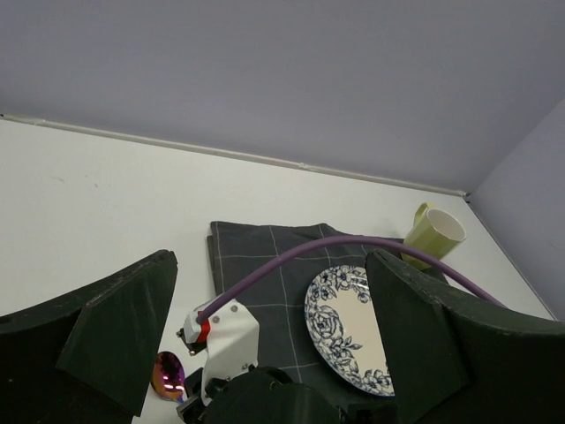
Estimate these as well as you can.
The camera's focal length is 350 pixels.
- What direction, left or right, puts the gripper in line with the spoon @ 168,377?
(A) left
(B) right
- (A) left
- The gripper needs to line up with the cloth @ 240,247; what side-to-side move does that take?
(A) left by 6.5 centimeters
(B) right by 6.5 centimeters
- (A) left by 6.5 centimeters
- how far ahead of the gripper tips is the cloth @ 240,247 along its axis
(A) 23.2 centimeters
(B) 33.7 centimeters
- (A) 23.2 centimeters
- how far forward along the gripper's axis is the spoon @ 168,377 relative to the finger tips
(A) 2.1 centimeters
(B) 1.1 centimeters
(C) 0.6 centimeters
- (A) 2.1 centimeters
